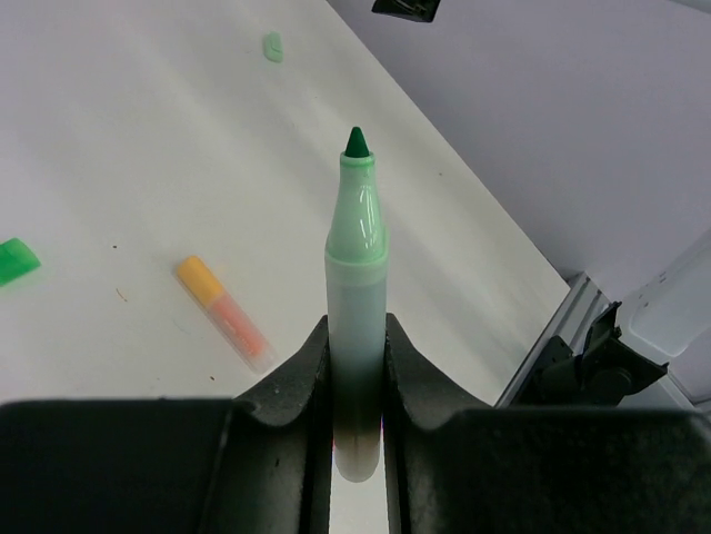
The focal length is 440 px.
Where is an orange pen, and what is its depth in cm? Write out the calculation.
Location: (193, 273)
Edges: (215, 323), (238, 305)
Size in pixels = sqrt((238 - 215)^2 + (323 - 305)^2) = 29 px
Physical size ≈ 2.4 cm
Depth = focal length * physical size / size in pixels = 440 * 2.4 / 29 = 36.4 cm
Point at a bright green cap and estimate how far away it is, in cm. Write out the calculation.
Location: (18, 260)
Edges: (4, 242), (21, 275)
Size in pixels = sqrt((21 - 4)^2 + (275 - 242)^2) = 37 px
Physical size ≈ 2.6 cm
Depth = focal length * physical size / size in pixels = 440 * 2.6 / 37 = 30.9 cm
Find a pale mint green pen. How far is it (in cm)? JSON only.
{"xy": [357, 244], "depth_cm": 9.3}
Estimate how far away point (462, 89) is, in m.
0.768
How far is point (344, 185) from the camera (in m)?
0.093
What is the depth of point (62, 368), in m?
0.299
